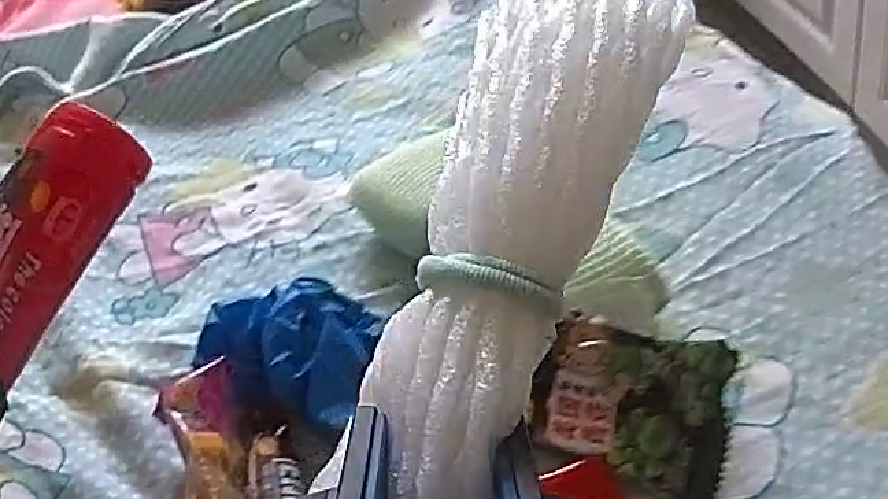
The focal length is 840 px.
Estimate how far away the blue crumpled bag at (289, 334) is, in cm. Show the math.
Actual size ≈ 4.6 cm
Edges: (266, 402), (310, 276)
Apparent size = √((310 - 266)² + (402 - 276)²) = 133 px
Distance = focal length · actual size / apparent size = 840 · 4.6 / 133 = 29.1 cm
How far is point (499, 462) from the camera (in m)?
0.11
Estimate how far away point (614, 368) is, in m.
0.25
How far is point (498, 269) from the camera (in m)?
0.12
